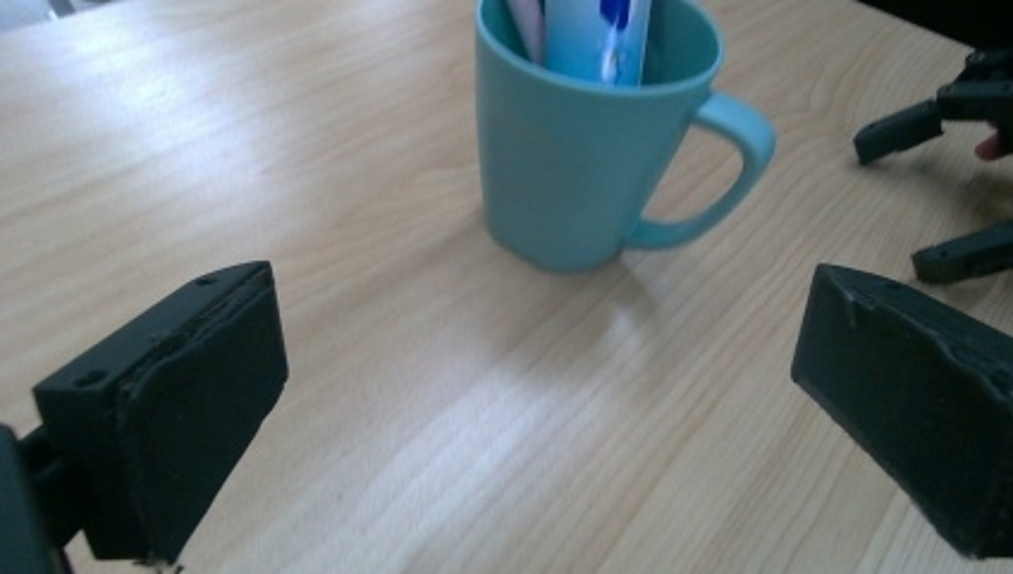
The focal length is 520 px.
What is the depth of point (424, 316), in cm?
22.3
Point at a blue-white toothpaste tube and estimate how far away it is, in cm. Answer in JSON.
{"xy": [596, 29], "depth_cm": 18.0}
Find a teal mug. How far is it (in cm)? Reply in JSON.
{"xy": [579, 137], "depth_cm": 17.4}
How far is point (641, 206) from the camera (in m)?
0.218
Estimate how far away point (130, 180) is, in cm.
25.5
